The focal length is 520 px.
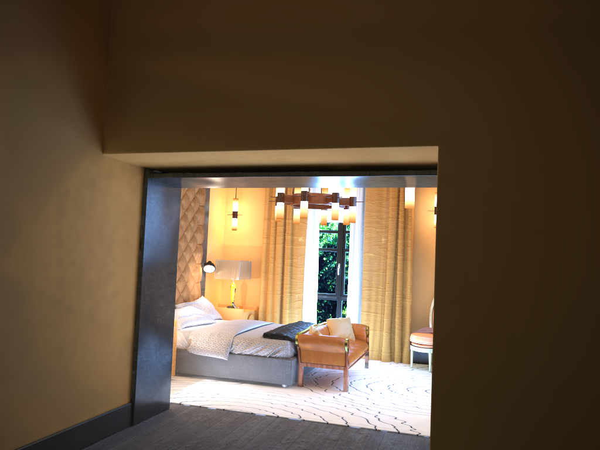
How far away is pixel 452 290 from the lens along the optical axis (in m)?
3.18

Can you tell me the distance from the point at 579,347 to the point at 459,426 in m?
0.83

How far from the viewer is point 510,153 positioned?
314 centimetres

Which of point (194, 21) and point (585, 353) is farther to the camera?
point (194, 21)

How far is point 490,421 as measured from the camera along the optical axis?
3.07 metres

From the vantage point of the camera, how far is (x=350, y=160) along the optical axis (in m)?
3.81

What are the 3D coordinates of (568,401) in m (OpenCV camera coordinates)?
(1.53, 0.94, 2.97)

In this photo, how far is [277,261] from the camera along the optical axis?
835 centimetres

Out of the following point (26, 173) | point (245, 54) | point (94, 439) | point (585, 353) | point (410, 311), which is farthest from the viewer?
point (410, 311)

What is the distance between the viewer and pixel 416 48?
11.0 feet

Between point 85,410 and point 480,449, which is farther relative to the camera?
point 85,410

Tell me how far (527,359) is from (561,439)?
47cm

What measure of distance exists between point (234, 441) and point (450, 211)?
247cm

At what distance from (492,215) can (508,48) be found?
1.03m

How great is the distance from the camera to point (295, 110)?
3.55 metres

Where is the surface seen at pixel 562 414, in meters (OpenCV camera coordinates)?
(1.50, 1.02, 2.97)

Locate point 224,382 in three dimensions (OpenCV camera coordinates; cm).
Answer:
(-87, 170, 602)

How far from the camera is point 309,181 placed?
4.30 m

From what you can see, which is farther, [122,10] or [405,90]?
[122,10]

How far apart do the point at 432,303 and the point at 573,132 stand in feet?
16.4

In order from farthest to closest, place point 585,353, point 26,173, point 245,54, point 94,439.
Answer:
point 94,439 → point 245,54 → point 26,173 → point 585,353

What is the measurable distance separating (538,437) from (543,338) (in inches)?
22.2

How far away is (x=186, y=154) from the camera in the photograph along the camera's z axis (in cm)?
385
